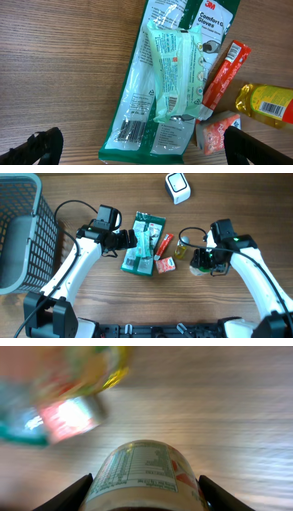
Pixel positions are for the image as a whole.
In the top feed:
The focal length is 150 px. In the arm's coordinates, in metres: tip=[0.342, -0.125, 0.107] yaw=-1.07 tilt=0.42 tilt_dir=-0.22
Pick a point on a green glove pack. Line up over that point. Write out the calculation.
Green glove pack: at (137, 114)
Where the gripper would land: (124, 97)
Offset right in the picture ≈ 0.018 m
Offset up in the picture ≈ -0.025 m
Picture right, in the arm's axes = (cos(yaw), sin(yaw)) = (cos(-1.07), sin(-1.07)) = (0.480, -0.877)
Picture up, in the arm's axes = (-sin(yaw), cos(yaw)) = (0.877, 0.480)
Move = offset right · picture right + offset up · picture up = 0.018 · (0.480, -0.877) + (-0.025) · (0.877, 0.480) = (-0.013, -0.028) m
Goal = tip + move = (0.342, -0.125) + (-0.013, -0.028) = (0.329, -0.153) m
Length of the move = √((-0.013)² + (-0.028)²) = 0.031 m
Lined up before the move (within 0.02 m)? 0.031 ≥ 0.02, so no
